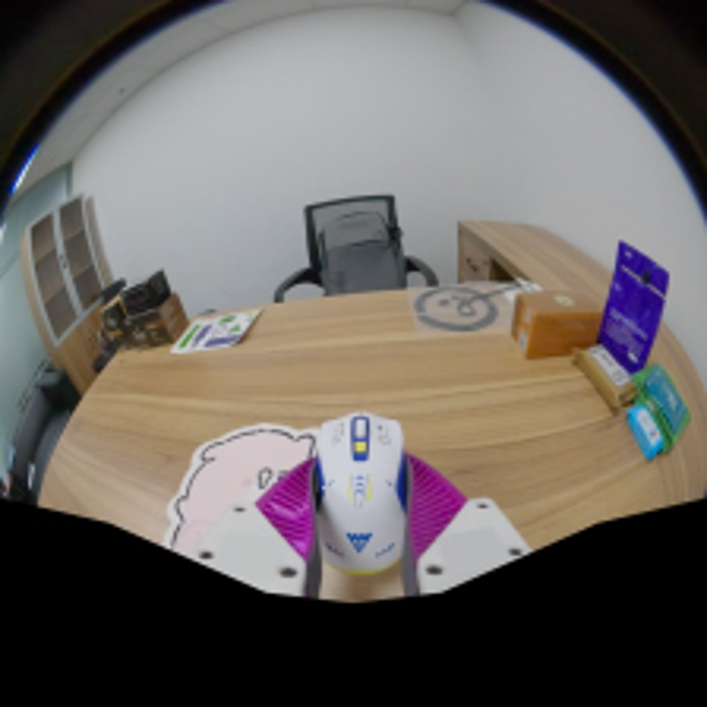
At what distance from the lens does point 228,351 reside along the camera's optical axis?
0.485 meters

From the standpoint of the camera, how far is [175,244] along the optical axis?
1533mm

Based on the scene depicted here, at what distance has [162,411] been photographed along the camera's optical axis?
36.9 cm

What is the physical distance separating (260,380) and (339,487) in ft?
1.030

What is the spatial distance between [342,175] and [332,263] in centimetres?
64.2

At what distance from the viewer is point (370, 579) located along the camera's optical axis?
0.168 metres

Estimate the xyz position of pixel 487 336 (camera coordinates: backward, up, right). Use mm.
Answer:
(-406, 27, 213)

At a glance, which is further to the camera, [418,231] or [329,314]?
[418,231]

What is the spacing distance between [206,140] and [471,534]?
1966 mm

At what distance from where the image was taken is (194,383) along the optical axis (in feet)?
1.381

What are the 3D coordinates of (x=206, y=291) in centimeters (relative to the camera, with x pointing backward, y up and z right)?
(-174.5, 43.5, -105.3)

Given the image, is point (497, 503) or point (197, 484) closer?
point (497, 503)

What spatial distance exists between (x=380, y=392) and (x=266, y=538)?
279mm

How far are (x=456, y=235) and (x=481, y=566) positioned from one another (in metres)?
1.650

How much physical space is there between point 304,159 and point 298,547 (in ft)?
5.370

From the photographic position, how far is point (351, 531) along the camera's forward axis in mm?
115

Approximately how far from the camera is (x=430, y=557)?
2.55 inches

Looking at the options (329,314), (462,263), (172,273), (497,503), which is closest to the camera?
(497,503)

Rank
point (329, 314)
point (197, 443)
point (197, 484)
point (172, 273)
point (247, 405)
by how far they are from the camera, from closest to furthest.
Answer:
point (197, 484) < point (197, 443) < point (247, 405) < point (329, 314) < point (172, 273)

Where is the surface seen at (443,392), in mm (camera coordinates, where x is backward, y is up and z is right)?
(-328, -50, 111)

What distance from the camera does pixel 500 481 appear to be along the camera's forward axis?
0.718 ft

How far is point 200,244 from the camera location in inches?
60.61
